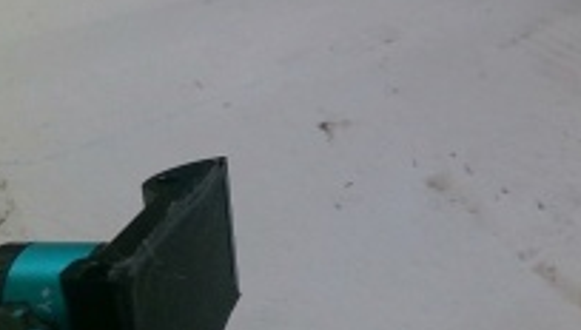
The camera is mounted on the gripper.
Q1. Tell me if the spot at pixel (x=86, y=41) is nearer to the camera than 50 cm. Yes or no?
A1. yes

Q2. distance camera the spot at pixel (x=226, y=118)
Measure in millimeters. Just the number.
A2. 251

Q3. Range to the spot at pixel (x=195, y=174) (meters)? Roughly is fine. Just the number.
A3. 0.10

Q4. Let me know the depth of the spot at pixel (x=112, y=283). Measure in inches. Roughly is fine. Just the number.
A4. 3

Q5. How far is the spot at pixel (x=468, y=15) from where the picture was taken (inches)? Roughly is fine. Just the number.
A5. 13

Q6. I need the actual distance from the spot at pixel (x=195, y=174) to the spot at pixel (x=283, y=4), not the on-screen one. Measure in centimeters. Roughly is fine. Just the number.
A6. 24

